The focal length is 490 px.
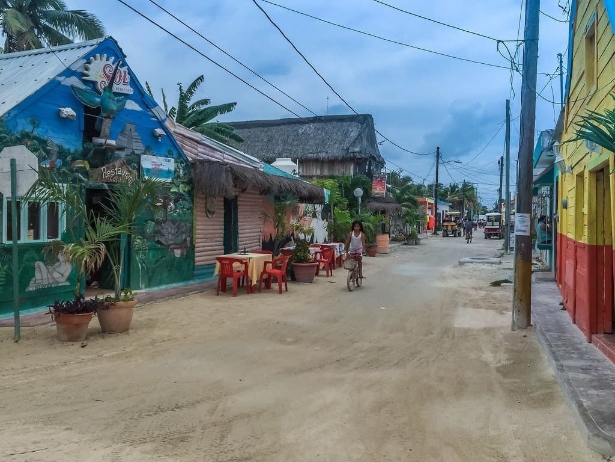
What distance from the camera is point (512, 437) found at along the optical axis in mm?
3984

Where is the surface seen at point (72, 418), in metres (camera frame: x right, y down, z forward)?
(-2.02, 1.61, 4.23)

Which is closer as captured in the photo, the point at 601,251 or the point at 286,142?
the point at 601,251

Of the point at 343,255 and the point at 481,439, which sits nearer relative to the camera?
the point at 481,439

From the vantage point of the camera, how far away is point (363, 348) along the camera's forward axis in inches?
269

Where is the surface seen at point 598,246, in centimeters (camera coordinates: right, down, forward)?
(379, 20, 643)

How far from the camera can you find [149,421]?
4.20 m

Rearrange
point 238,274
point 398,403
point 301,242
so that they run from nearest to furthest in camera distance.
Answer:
point 398,403
point 238,274
point 301,242

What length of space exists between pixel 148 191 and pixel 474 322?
5.87 m

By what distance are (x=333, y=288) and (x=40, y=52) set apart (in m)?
8.29

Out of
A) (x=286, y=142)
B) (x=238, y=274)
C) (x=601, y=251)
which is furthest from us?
(x=286, y=142)

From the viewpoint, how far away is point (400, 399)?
4820 millimetres

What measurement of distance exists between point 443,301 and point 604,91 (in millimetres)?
6066

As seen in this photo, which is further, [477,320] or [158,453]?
[477,320]

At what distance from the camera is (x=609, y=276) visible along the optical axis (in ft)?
21.0

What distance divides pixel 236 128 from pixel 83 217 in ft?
106

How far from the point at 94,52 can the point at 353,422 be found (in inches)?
325

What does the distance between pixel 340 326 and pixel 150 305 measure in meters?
3.89

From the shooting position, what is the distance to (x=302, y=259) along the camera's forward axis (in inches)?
529

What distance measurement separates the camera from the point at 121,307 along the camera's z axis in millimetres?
7148

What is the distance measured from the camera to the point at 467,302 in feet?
35.0

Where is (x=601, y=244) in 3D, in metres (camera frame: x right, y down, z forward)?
(3.84, 0.18, 6.44)

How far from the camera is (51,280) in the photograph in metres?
8.59
